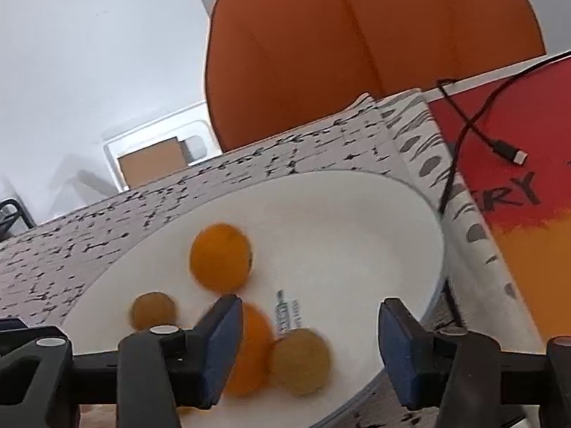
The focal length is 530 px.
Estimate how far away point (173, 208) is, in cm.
43.9
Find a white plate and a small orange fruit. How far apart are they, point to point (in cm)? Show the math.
White plate: pixel (341, 243), depth ≈ 28.3 cm
Small orange fruit: pixel (220, 258), depth ≈ 28.5 cm
Offset across the image ≈ 6.7 cm
Depth offset = 28.5 - 28.3 = 0.2 cm
Distance = √(offset across the image² + depth offset²) = √(6.7² + 0.2²) = 6.7 cm
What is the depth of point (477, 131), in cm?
35.2
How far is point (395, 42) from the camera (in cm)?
75.0
